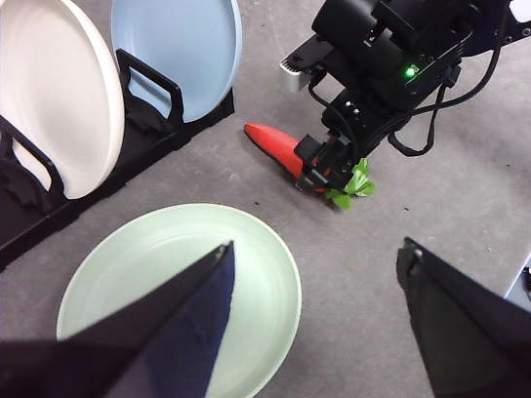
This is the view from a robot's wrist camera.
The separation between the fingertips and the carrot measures 0.392 metres.
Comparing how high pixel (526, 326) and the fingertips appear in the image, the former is lower.
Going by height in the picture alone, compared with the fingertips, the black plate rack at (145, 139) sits higher.
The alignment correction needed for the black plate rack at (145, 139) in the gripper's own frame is 0.202 metres to the left and 0.083 metres down.
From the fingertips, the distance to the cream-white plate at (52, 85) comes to 0.430 metres.
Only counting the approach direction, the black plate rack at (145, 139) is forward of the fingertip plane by 0.382 metres.
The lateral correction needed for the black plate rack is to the left.
